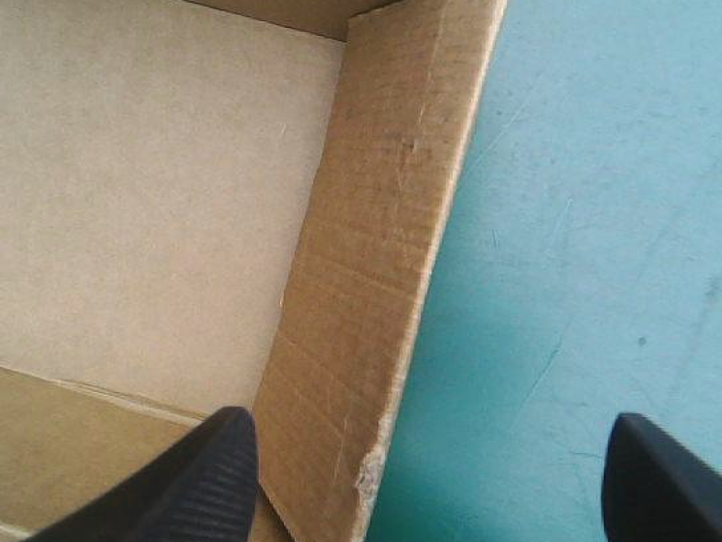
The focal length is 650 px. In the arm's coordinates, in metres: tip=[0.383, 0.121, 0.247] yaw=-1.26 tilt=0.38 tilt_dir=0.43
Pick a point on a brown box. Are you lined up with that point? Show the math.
Brown box: at (193, 181)
Going straight down, the gripper lands at: (441, 363)
Offset right in the picture: about -0.110 m
Offset up in the picture: about 0.076 m
Picture right, in the arm's axes = (cos(yaw), sin(yaw)) = (cos(-1.26), sin(-1.26)) = (0.306, -0.952)
Picture up, in the arm's axes = (-sin(yaw), cos(yaw)) = (0.952, 0.306)
Move = offset right * picture right + offset up * picture up = -0.110 * (0.306, -0.952) + 0.076 * (0.952, 0.306) = (0.039, 0.128) m
New position = tip + move = (0.383, 0.121) + (0.039, 0.128) = (0.422, 0.249) m
Length of the move = sqrt(0.039^2 + 0.128^2) = 0.134 m
Lined up (within 0.02 m)? 0.134 >= 0.02, so no
